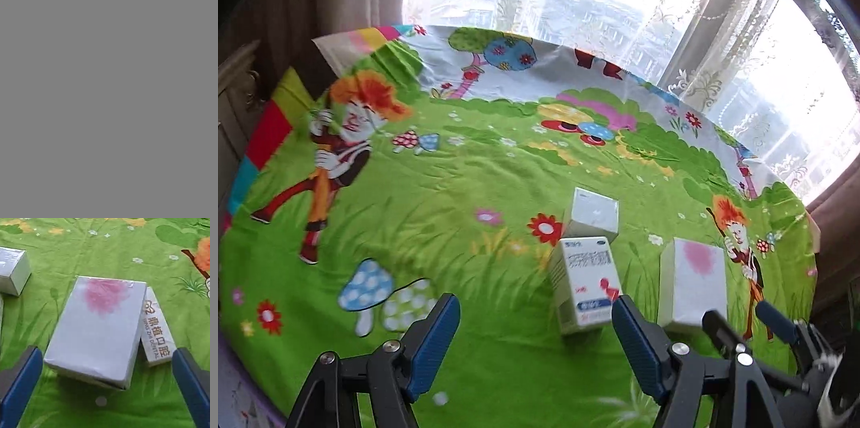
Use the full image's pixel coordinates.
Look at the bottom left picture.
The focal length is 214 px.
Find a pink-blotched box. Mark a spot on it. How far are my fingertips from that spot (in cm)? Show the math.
Where the fingertips would meet: at (109, 350), depth ≈ 12.9 cm
Pink-blotched box: at (96, 326), depth ≈ 16.4 cm
Forward = object depth - fingertip depth = 16.4 - 12.9 = 3.5 cm
Right of the fingertips ≈ -1.0 cm
Down from the fingertips ≈ -1.0 cm
Total distance = √(forward² + right² + down²) = √(3.5² + (-1.0)² + (-1.0)²) = 3.8 cm
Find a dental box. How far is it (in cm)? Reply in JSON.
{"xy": [155, 331], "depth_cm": 19.4}
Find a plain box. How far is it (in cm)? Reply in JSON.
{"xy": [6, 268], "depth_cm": 20.0}
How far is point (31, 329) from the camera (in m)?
0.201
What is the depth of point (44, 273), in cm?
24.5
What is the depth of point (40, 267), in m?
0.250
